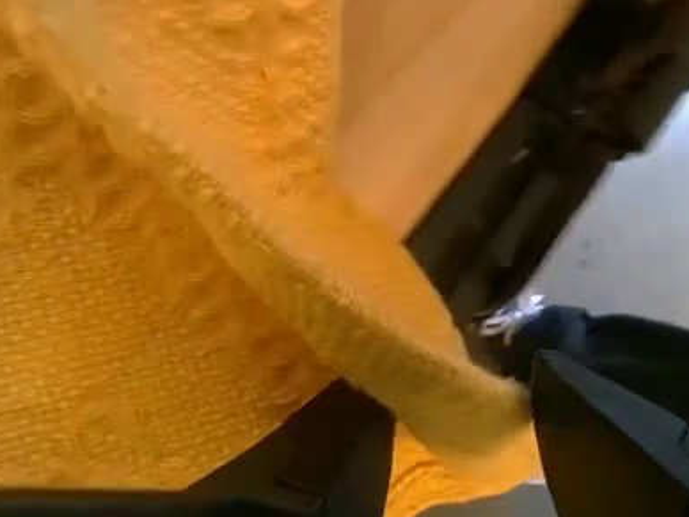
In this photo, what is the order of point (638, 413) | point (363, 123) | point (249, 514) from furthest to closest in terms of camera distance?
point (363, 123)
point (638, 413)
point (249, 514)

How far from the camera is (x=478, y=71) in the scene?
4.62 inches

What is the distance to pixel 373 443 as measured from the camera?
0.262ft

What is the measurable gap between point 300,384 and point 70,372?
3.8 cm

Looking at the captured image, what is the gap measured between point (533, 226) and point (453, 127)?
0.026 meters

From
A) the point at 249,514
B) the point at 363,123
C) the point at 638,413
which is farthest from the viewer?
the point at 363,123

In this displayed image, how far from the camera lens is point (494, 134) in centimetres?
11.7

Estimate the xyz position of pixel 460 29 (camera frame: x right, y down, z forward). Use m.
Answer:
(0.024, -0.047, 0.117)

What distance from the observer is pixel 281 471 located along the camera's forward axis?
6.3 cm

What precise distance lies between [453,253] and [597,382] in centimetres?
3.9

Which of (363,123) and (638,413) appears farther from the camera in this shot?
(363,123)

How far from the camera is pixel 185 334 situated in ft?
0.331

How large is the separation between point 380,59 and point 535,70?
0.110ft

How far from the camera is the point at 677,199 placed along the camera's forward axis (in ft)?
2.739

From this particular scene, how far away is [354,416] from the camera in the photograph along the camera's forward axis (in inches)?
3.02

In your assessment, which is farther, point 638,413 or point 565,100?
point 565,100

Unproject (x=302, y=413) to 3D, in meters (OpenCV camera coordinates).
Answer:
(-0.005, 0.021, 0.078)

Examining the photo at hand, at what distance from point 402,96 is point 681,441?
7.9cm

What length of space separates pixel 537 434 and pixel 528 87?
70 mm

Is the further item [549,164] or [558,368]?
[549,164]

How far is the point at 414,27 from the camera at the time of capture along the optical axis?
0.115 metres

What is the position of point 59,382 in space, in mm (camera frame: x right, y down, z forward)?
(-46, 20, 96)

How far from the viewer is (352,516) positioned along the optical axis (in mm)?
70
